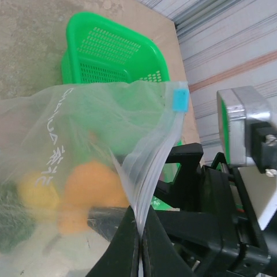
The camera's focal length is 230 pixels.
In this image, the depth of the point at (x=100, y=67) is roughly 20.4 inches.
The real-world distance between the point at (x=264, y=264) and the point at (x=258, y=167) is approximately 2.0 inches.
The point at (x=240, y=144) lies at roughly 5.1 inches from the camera.
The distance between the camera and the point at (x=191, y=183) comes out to 7.9 inches.
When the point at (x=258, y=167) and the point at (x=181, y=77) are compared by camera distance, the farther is the point at (x=181, y=77).
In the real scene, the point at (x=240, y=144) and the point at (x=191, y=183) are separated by 3.2 inches, point to point.
